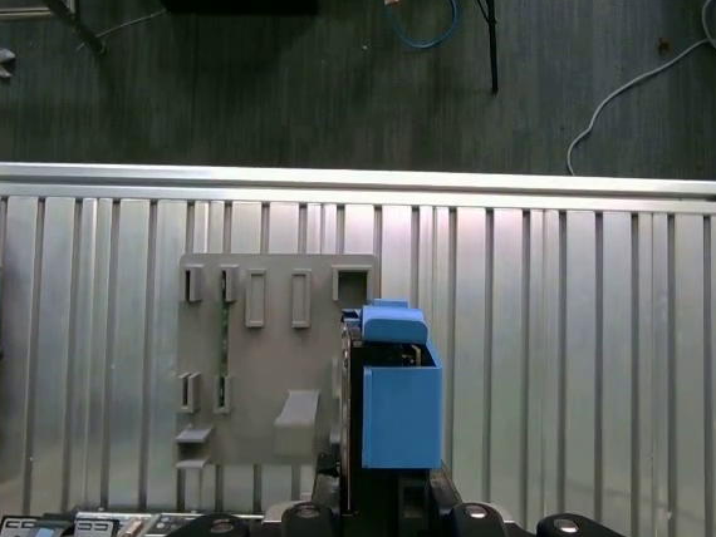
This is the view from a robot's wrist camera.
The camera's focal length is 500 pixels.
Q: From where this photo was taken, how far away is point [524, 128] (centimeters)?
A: 139
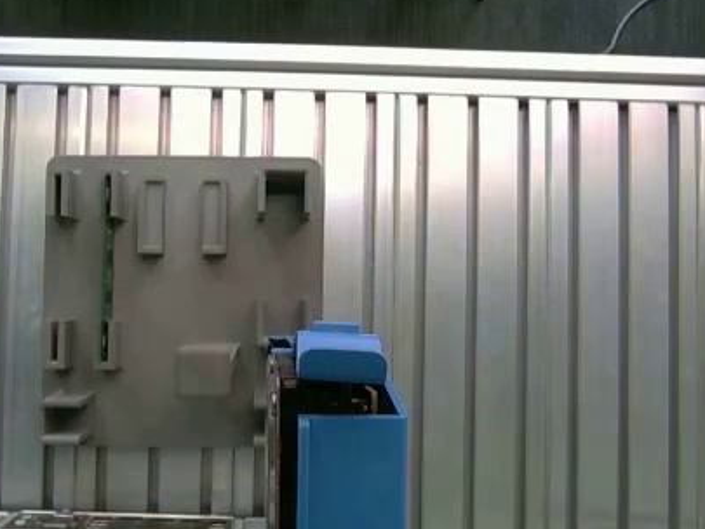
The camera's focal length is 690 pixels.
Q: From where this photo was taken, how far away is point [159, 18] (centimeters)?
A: 135
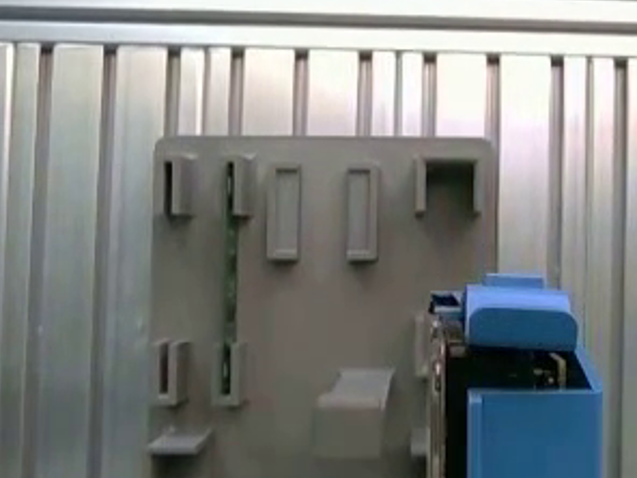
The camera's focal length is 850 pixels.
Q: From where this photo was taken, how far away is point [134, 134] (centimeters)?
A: 55
